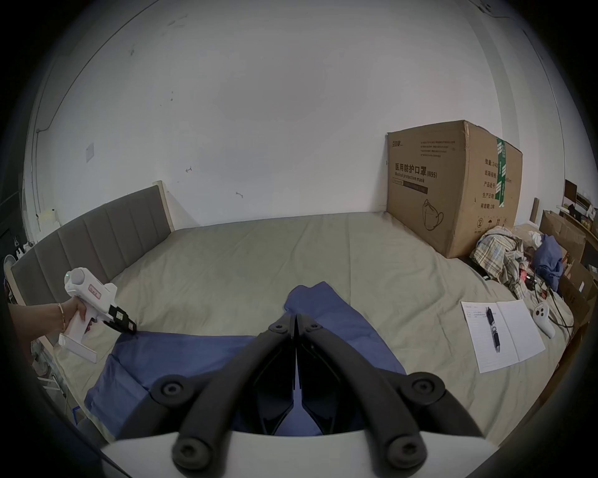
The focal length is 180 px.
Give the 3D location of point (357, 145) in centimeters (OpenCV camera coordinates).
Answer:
(33.5, -54.1, 89.6)

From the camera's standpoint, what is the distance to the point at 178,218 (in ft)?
3.576

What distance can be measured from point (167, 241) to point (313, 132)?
3.544 feet

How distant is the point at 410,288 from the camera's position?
405 millimetres

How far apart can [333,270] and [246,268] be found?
0.286 meters

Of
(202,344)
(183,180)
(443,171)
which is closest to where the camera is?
(202,344)

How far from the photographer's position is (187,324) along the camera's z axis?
0.352m

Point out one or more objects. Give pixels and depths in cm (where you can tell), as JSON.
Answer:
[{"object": "white controller", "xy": [543, 317]}, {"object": "shirt", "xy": [201, 353], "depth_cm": 28.1}, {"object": "grey headboard", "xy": [91, 233]}, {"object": "pen", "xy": [493, 329]}, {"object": "big cardboard box", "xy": [453, 188]}]

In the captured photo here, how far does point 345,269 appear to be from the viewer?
52.7cm

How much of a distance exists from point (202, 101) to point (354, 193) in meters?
1.118

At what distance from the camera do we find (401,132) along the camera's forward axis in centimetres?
70.1

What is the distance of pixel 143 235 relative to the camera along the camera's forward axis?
792 mm

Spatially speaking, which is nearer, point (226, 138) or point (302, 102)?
point (302, 102)

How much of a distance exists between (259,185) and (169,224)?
0.735 m

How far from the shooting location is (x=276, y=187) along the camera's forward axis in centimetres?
100.9

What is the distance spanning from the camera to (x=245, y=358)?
0.061 metres

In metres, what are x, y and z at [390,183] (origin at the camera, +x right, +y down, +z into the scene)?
(0.549, -0.339, 0.945)

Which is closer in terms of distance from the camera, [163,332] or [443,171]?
[163,332]
